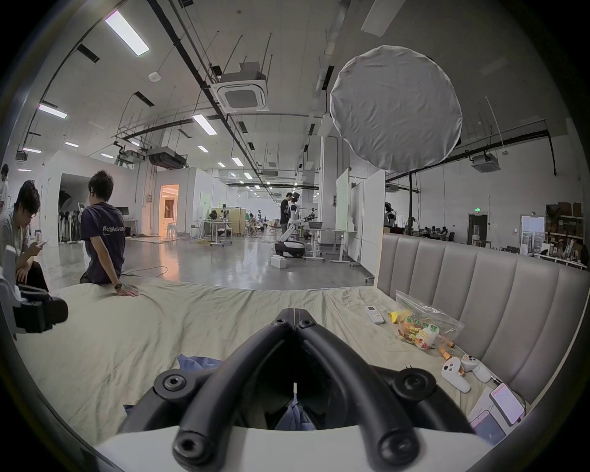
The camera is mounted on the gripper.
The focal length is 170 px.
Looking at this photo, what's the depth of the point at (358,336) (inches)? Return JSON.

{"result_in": 21.0}

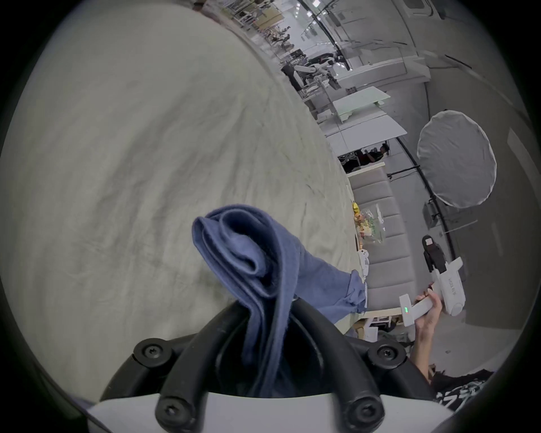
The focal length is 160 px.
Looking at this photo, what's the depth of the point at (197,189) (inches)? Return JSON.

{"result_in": 5.5}

